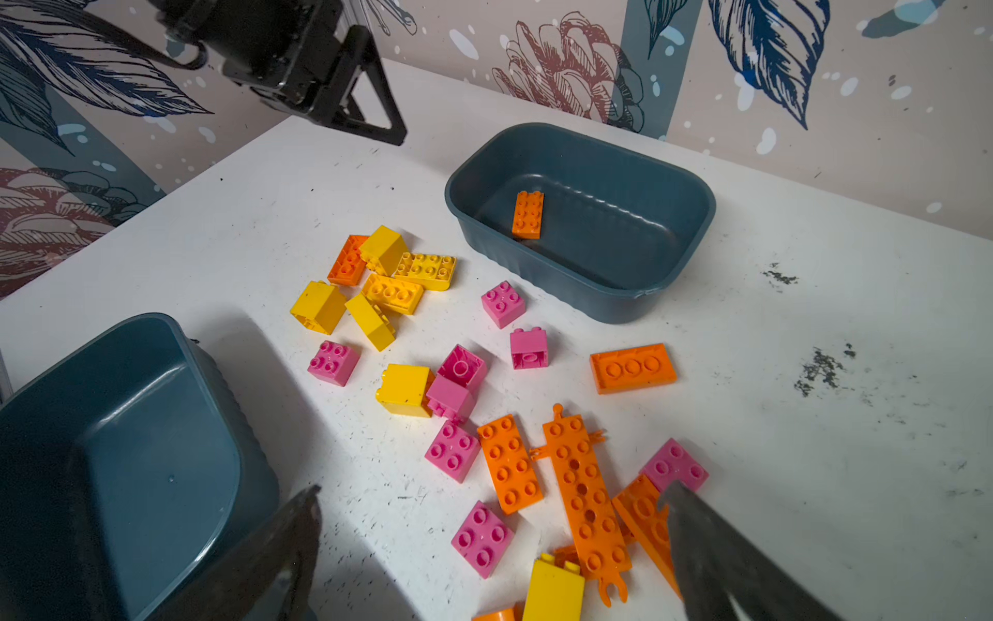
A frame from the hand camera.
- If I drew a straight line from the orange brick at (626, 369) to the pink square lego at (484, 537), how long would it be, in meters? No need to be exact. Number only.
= 0.16
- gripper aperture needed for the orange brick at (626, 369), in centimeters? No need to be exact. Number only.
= 3
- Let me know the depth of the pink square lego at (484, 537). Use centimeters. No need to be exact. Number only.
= 24
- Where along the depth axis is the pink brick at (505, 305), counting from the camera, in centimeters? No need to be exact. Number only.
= 34
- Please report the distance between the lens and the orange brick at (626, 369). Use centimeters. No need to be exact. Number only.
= 29
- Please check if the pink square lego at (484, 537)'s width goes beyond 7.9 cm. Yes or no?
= no
